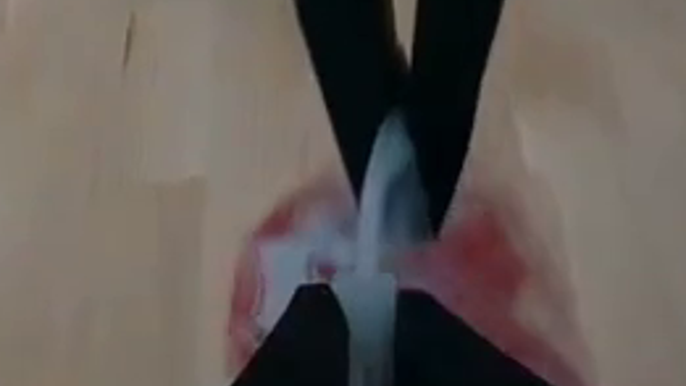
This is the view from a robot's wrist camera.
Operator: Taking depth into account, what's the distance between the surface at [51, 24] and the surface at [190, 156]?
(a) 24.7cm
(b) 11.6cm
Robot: (b) 11.6cm
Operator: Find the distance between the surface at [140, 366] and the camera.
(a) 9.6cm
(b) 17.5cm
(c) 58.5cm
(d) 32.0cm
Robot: (d) 32.0cm
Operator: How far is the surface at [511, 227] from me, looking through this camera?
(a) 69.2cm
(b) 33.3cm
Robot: (b) 33.3cm
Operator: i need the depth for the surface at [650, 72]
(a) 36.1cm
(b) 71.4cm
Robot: (a) 36.1cm
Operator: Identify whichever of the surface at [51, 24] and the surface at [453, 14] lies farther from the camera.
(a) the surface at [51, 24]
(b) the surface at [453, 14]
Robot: (a) the surface at [51, 24]
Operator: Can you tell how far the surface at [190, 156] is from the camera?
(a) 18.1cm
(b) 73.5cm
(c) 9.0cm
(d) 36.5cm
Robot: (d) 36.5cm
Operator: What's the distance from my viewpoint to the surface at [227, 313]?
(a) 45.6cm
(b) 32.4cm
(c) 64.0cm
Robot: (b) 32.4cm
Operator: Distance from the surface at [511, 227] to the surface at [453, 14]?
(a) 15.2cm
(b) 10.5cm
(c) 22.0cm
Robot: (c) 22.0cm
